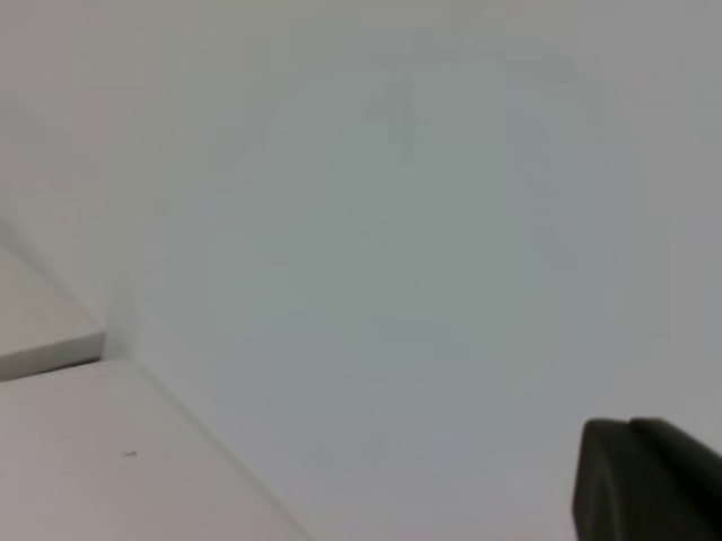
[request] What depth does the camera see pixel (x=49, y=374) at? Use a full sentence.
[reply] From the lens, pixel (x=49, y=374) is about 69.4 cm away.
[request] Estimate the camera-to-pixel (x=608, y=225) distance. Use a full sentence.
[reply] The z-distance from the camera to pixel (x=608, y=225) is 37.8 cm.
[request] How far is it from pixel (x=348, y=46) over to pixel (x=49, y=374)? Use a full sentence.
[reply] Pixel (x=348, y=46) and pixel (x=49, y=374) sit about 45.0 cm from each other.
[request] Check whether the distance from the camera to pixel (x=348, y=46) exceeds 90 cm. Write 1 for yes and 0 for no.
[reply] 0
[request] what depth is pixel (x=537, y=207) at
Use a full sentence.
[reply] In this image, the depth of pixel (x=537, y=207) is roughly 40.8 cm.
